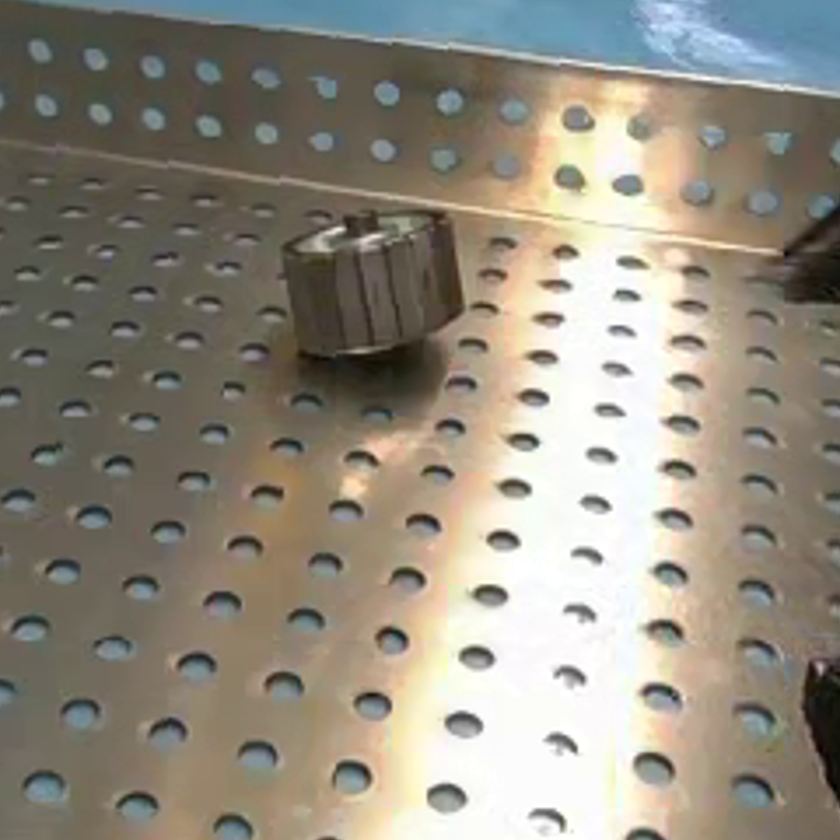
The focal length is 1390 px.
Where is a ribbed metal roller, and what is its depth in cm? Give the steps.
Position in the image: (376, 285)
Edges: (287, 294), (456, 267)
Span in the image = √((456 − 287)² + (294 − 267)²) = 171 px
Real span ≈ 3.6 cm
Depth = focal length × real span ÷ span in the image = 1390 × 3.6 ÷ 171 = 29.3 cm
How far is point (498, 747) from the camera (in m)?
0.221
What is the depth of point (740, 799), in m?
0.214
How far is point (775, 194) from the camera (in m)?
0.330
